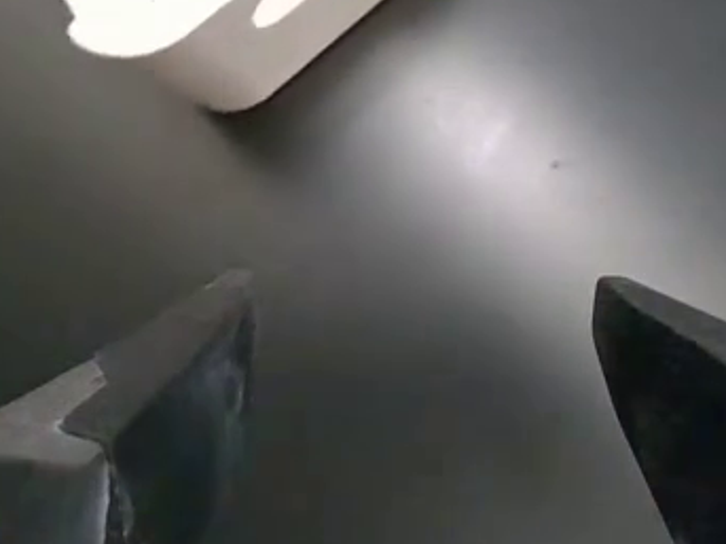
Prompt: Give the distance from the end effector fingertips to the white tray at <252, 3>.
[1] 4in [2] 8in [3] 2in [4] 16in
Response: 1

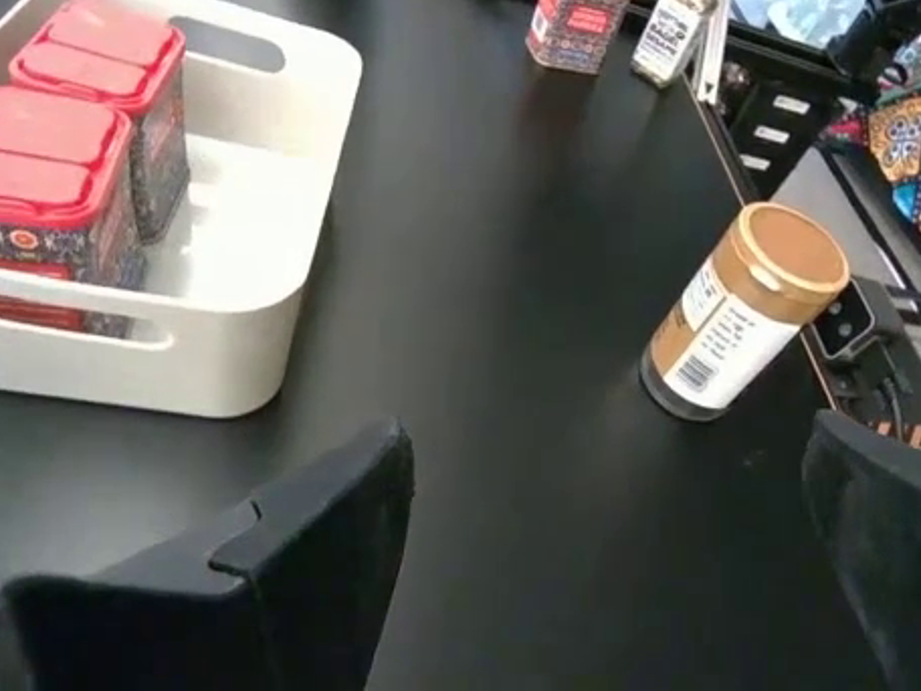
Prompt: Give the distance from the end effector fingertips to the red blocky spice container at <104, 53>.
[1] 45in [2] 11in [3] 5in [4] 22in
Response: 2

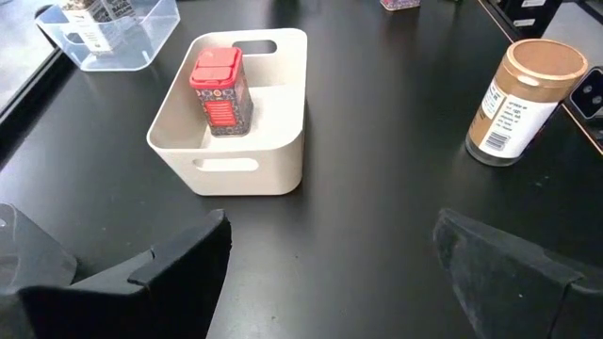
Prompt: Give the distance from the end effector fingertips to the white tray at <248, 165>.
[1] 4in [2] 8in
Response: 2

